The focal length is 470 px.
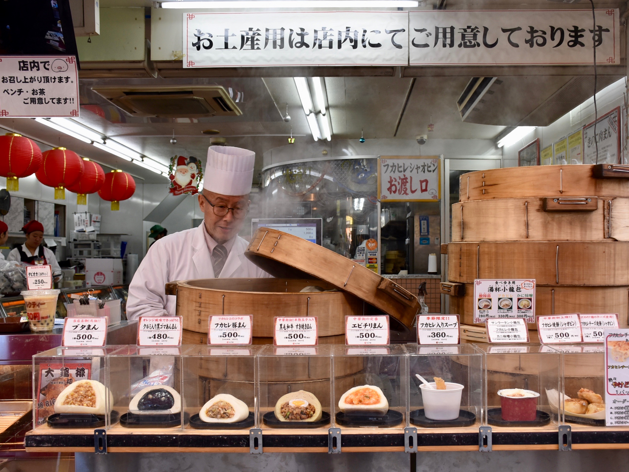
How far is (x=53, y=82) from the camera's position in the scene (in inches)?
111

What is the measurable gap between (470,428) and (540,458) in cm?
33

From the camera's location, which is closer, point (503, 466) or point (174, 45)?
point (503, 466)

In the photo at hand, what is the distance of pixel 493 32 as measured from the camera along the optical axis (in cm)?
285

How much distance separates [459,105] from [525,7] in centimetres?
154

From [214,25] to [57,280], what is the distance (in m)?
4.29

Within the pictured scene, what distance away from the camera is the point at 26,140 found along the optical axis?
4.97 metres

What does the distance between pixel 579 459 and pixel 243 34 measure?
2.77 metres

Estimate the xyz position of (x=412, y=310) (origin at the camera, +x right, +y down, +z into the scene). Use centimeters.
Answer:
(40, 30, 187)

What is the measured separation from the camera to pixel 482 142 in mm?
6831

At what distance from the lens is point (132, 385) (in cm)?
149

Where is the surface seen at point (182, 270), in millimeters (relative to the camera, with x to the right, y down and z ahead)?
(-823, 216, 2933)

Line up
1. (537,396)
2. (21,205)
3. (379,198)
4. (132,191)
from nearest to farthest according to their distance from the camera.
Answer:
(537,396) < (379,198) < (132,191) < (21,205)

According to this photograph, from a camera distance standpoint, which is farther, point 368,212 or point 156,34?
point 368,212

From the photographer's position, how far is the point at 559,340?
155 centimetres

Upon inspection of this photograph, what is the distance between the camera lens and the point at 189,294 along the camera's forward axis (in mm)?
1738

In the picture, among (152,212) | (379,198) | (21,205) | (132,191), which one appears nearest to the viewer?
(379,198)

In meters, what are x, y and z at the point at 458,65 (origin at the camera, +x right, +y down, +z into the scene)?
(0.90, -1.06, 2.88)

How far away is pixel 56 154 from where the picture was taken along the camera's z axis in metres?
5.44

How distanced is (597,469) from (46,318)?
2.50 m

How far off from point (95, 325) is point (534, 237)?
163cm

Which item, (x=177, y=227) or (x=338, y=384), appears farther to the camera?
(x=177, y=227)

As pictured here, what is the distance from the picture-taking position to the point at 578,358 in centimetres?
149
